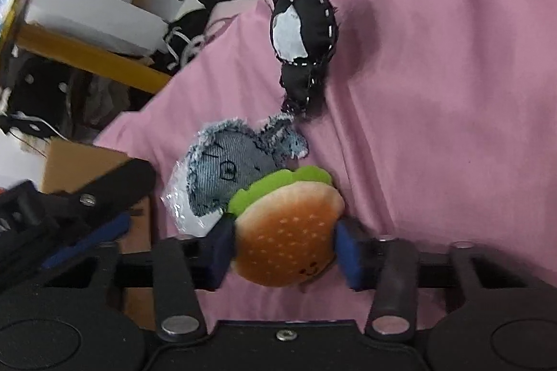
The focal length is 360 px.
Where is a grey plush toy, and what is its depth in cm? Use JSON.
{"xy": [232, 155], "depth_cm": 16.2}
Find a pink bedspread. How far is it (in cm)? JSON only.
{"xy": [493, 88], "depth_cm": 11.1}
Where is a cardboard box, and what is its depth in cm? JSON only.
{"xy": [74, 164], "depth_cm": 25.7}
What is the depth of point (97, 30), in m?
1.384
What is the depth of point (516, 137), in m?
0.101
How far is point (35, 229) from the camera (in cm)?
8.4
